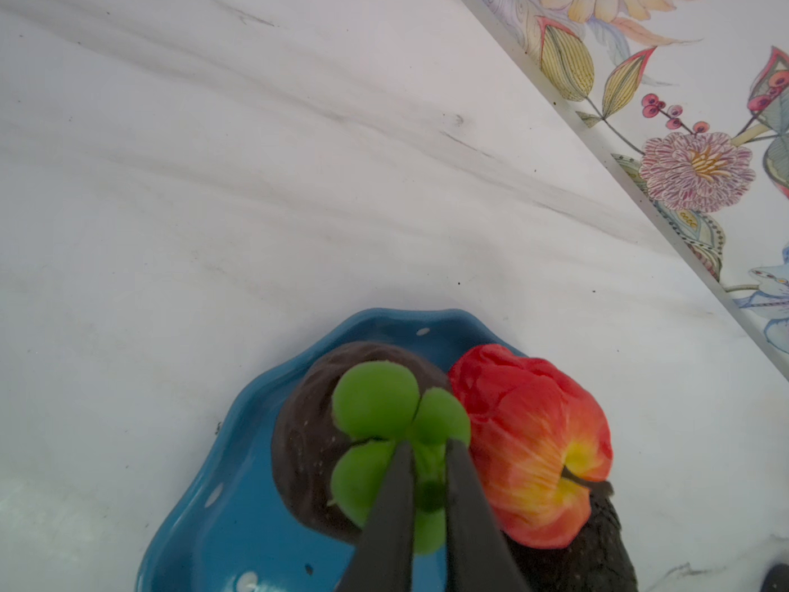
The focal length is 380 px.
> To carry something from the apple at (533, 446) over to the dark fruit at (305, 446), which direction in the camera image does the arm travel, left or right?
Left
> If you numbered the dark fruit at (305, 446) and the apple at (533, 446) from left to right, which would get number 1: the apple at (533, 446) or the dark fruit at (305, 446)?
The dark fruit
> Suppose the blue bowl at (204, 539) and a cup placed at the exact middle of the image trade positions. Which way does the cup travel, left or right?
Left
